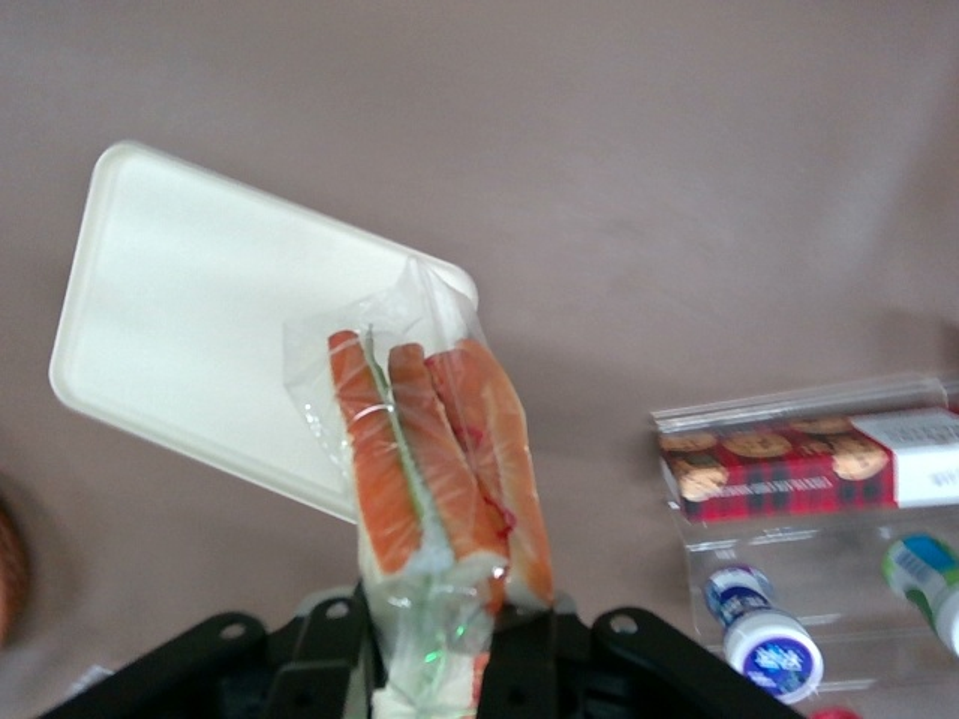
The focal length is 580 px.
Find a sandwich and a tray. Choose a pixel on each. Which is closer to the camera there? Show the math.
Sandwich: at (438, 457), depth ≈ 13.5 cm
Tray: at (195, 301), depth ≈ 55.4 cm
Comparison: 13.5 < 55.4
Closer: sandwich
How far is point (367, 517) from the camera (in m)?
0.128
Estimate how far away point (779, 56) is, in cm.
46.9
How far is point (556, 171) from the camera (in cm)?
50.1
